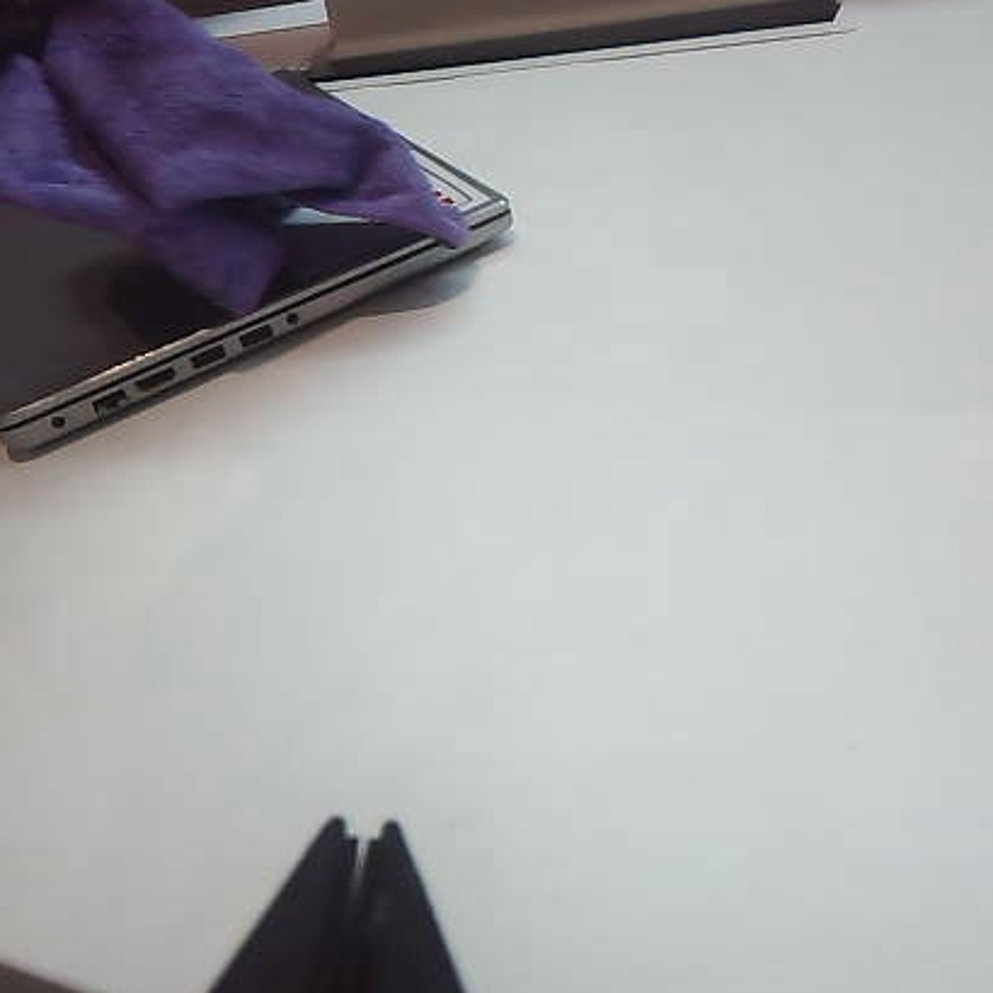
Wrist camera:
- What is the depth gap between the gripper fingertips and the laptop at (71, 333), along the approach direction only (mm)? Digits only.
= 354
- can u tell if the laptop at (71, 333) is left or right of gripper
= left
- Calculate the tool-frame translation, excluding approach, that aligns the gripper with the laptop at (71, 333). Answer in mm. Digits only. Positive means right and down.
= [-166, 124]
